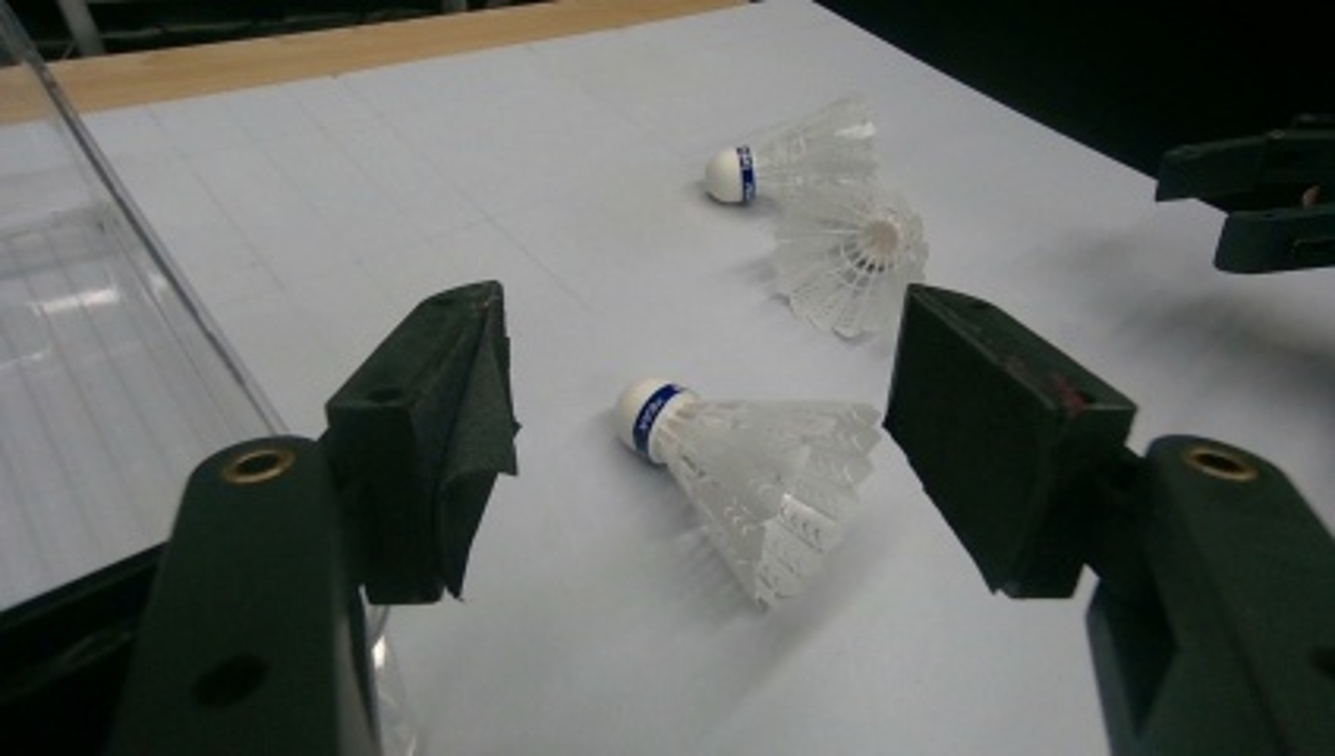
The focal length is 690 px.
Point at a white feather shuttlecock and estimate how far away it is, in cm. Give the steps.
Pixel: (851, 244)
Edges: (850, 187), (850, 335)
Span in pixels = 335 - 187 = 148 px
Actual span ~ 6.2 cm
Depth = focal length * actual span / span in pixels = 690 * 6.2 / 148 = 28.9 cm
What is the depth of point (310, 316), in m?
0.247
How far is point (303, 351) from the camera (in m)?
0.235
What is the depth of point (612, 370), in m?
0.255
